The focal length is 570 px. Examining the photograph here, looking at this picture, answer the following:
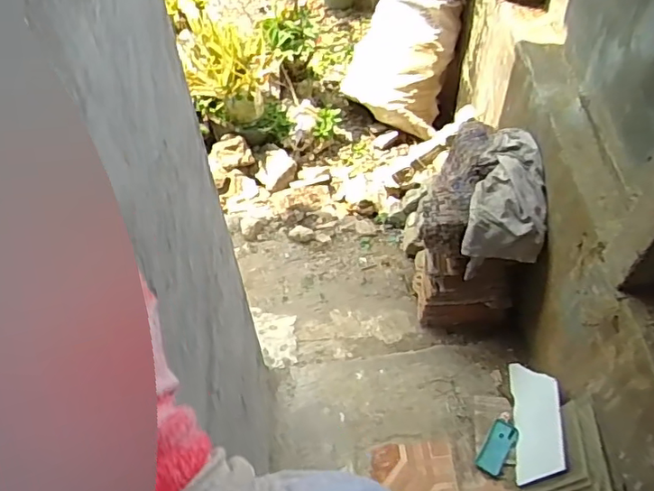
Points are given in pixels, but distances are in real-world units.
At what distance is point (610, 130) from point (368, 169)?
1212mm

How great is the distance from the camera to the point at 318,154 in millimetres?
2797

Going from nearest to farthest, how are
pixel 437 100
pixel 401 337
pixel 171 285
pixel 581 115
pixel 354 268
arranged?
pixel 171 285 → pixel 581 115 → pixel 401 337 → pixel 354 268 → pixel 437 100

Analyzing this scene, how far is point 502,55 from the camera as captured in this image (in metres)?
2.02

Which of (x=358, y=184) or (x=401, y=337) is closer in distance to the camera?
(x=401, y=337)

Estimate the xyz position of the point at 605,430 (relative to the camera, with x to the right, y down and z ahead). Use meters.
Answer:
(0.708, 0.471, 1.438)

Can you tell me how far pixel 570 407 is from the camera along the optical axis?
1625mm

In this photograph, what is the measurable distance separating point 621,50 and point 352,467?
142.4cm

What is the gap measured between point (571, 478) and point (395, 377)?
0.63 meters

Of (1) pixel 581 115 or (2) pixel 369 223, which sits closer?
(1) pixel 581 115

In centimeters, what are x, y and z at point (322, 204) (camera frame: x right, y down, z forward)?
(-2.0, -17.7, 243.5)

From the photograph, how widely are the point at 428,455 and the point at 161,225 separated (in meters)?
1.36

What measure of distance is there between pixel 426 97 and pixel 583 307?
4.846ft

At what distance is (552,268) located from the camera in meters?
1.65

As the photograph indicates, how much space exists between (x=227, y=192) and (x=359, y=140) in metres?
0.73

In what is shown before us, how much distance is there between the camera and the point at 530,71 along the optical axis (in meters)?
1.81

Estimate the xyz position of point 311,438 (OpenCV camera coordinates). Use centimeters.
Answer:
(-4.9, 61.0, 179.3)

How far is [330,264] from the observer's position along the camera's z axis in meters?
2.22

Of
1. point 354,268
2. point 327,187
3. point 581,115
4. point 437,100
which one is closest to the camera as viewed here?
point 581,115

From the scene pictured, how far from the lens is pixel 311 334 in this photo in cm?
198.3

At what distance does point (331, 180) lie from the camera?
2.55 meters

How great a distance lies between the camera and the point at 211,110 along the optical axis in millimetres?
2451

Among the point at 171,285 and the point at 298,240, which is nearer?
the point at 171,285
